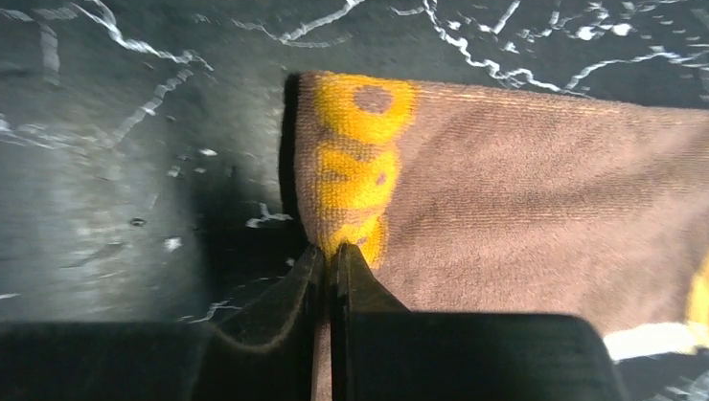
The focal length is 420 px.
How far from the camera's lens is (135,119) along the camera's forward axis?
13.0cm

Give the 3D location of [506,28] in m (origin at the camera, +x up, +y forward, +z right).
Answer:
(0.072, 0.174, 0.064)

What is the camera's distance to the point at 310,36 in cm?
14.5

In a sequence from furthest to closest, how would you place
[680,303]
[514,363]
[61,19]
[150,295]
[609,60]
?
[680,303], [609,60], [150,295], [61,19], [514,363]

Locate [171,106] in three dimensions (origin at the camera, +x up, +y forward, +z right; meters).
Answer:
(0.030, 0.133, -0.059)

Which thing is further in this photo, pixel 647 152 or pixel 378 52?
pixel 647 152

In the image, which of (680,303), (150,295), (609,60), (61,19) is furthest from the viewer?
(680,303)

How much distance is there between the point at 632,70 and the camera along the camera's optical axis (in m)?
0.206

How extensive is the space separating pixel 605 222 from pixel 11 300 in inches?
9.30

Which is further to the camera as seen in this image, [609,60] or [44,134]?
[609,60]

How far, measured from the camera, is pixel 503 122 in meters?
0.168

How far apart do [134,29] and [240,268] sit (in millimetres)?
85

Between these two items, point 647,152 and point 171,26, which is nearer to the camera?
point 171,26

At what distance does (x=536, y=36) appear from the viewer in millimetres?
181

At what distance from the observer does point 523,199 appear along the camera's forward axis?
0.178 m

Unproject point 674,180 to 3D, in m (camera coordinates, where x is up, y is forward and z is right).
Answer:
(0.010, 0.208, 0.161)

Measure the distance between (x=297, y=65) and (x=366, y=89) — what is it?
2.6 centimetres

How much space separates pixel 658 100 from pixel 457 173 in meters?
0.136

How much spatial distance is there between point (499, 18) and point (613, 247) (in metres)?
0.125

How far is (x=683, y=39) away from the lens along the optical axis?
0.708 feet

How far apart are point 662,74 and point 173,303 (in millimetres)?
256

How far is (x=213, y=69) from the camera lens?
0.135 meters

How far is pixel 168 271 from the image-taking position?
0.466ft
